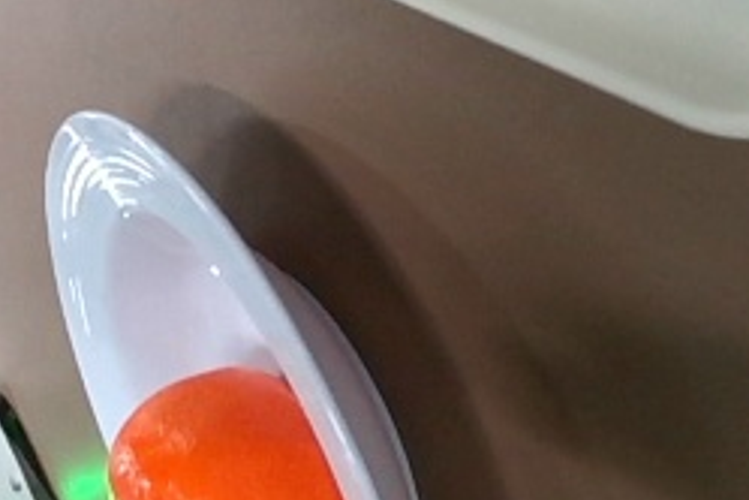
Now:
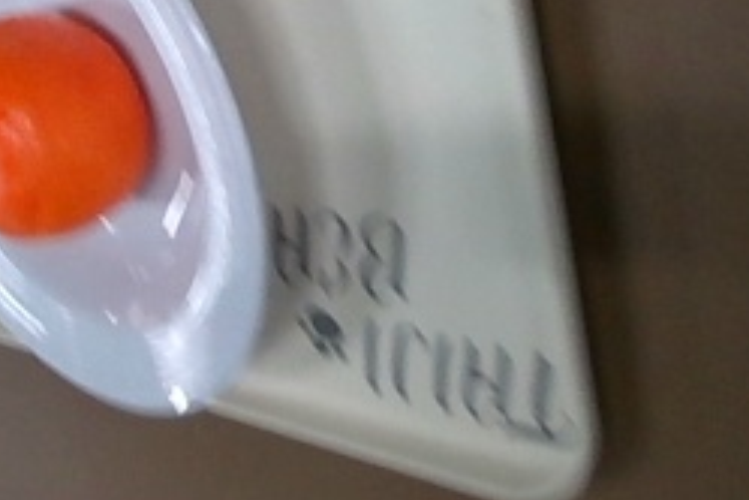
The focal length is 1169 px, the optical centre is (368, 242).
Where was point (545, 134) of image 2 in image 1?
out of view
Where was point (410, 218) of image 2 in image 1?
out of view
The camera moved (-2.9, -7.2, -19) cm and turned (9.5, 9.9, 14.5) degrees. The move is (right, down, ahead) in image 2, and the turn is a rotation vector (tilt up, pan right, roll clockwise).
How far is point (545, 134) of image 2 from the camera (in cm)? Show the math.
In image 1: out of view, so can't triangulate
Estimated depth ~ 29.0 cm
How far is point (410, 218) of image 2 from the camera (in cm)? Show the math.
In image 1: out of view, so can't triangulate
Estimated depth ~ 33.9 cm
